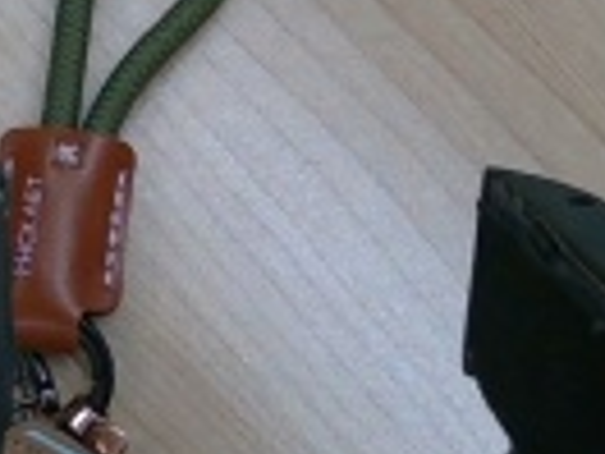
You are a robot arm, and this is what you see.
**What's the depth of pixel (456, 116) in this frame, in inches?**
8.1 in.

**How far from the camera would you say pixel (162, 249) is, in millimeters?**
190 mm.

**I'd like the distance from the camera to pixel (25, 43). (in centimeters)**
19.1 cm.

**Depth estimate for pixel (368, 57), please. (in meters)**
0.205 m.

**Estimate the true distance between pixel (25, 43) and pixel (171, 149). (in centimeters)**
3.6 cm.

